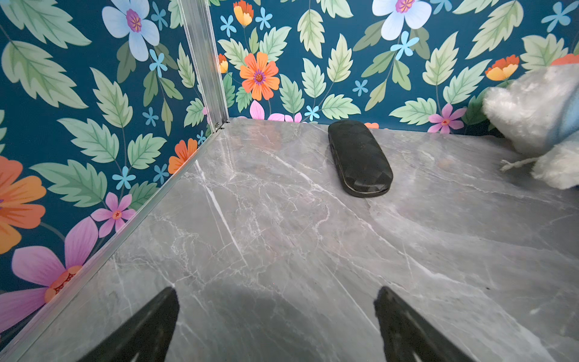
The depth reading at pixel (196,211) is 10.5 inches.
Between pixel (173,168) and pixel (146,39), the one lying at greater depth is pixel (173,168).
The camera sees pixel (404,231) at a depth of 9.0 inches.
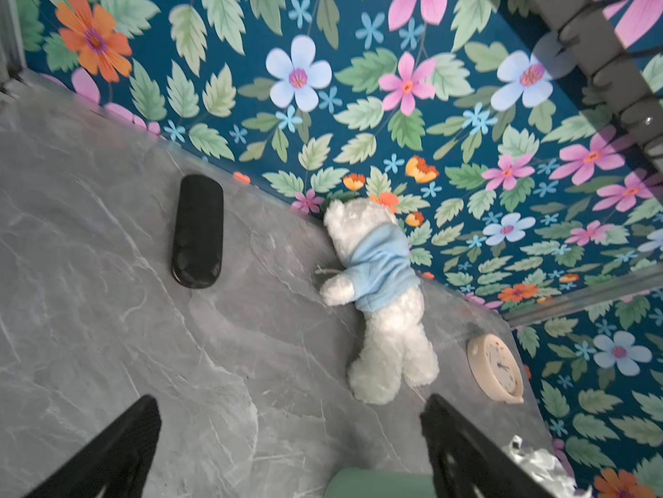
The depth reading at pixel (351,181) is 19.7 inches.
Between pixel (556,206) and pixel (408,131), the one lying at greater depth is pixel (556,206).
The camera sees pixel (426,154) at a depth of 18.5 inches.
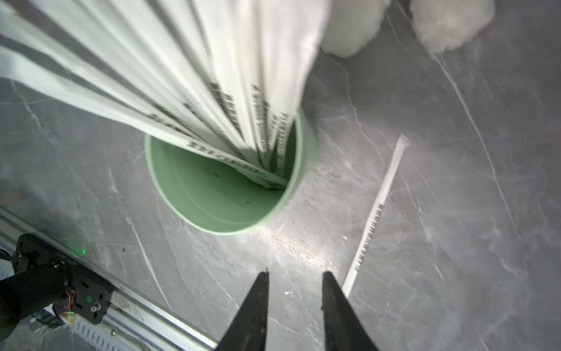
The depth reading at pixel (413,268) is 9.9 inches.
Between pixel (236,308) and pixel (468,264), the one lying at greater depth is pixel (236,308).
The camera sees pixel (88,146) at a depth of 12.8 inches.
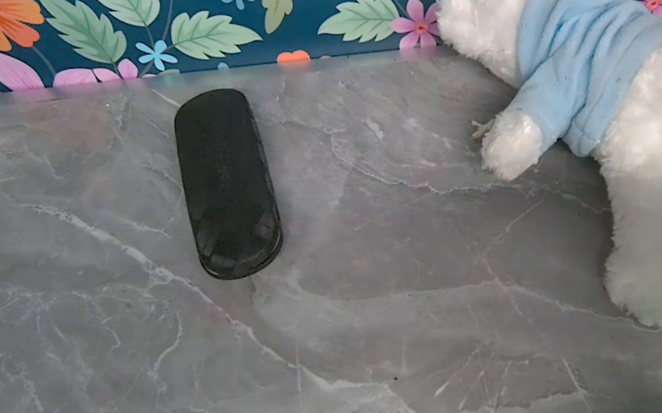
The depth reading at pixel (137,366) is 14.8 inches.
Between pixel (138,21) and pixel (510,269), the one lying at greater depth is pixel (138,21).
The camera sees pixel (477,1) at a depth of 15.1 inches.
